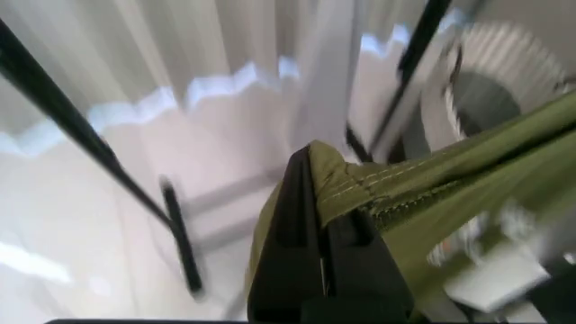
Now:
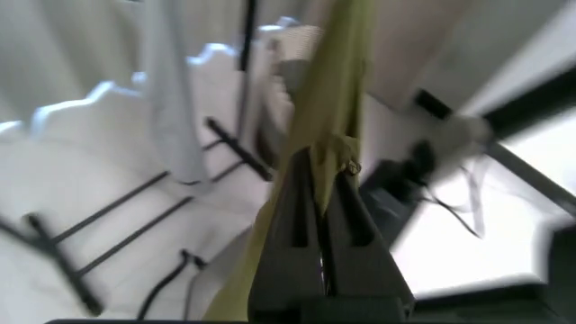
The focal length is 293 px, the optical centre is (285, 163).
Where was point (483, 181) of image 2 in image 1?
out of view
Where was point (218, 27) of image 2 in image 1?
[373, 24]
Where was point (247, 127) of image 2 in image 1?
[386, 138]
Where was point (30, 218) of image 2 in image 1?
[166, 187]
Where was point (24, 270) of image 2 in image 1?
[153, 234]
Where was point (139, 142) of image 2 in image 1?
[269, 136]
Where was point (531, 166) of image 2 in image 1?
out of view
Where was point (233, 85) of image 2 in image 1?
[376, 90]
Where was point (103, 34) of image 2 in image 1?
[261, 23]
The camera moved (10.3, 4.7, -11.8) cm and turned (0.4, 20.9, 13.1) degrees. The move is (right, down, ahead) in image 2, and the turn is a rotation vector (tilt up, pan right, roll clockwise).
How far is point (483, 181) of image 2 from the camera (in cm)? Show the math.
Same point in image 1: out of view, so can't triangulate
Estimated depth ≈ 149.6 cm
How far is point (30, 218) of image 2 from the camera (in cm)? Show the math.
Same point in image 1: (166, 187)
Lens distortion: small
Without the rotation = (166, 187) rotated by (-0.4, -20.9, -13.1) degrees = (25, 243)
Parallax in y = 243 - 218 = 25 px
Pixels from centre = 243 - 163 = 80 px
Depth = (focal length * move down - pixels from centre * move ahead) / parallax = (293 * 4.7 - 80 * (-11.8)) / 25 = (1377.1 - (-944)) / 25 = 2321.1 / 25 = 92.8 cm
